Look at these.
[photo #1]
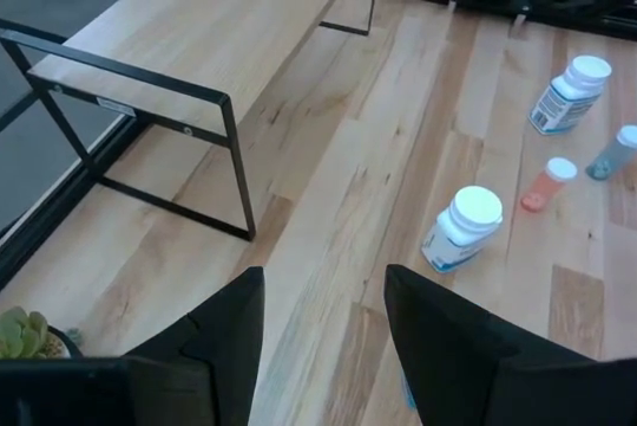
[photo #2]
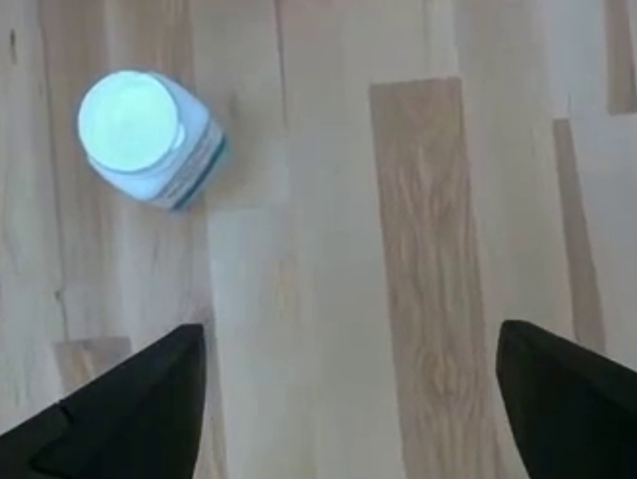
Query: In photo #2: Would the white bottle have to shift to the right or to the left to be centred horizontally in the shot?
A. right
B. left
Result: A
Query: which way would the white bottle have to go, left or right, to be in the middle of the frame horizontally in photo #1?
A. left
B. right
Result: A
